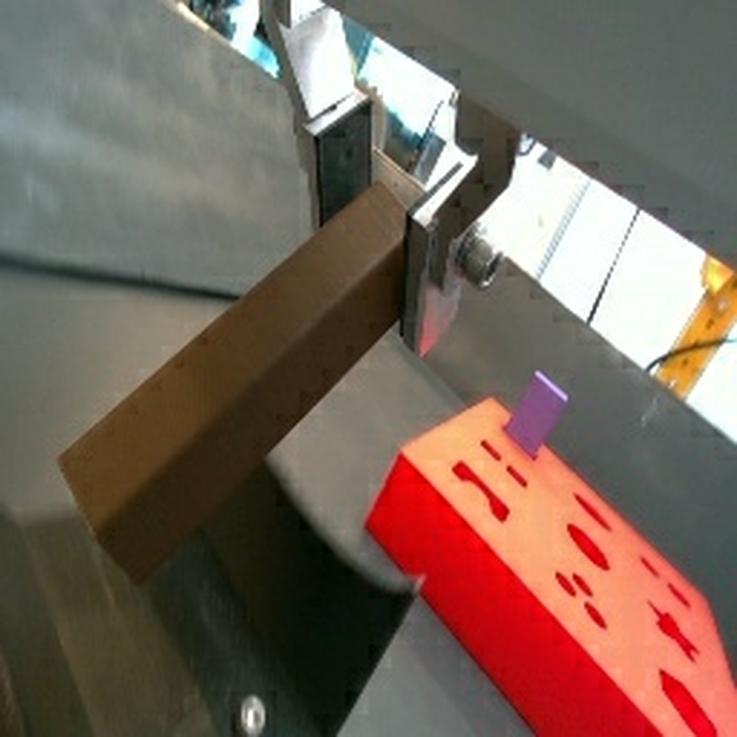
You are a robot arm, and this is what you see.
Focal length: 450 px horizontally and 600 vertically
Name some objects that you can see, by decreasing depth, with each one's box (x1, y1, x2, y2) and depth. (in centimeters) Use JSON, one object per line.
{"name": "purple block", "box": [507, 371, 567, 458], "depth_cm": 39.8}
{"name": "red box with holes", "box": [368, 400, 737, 737], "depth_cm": 24.9}

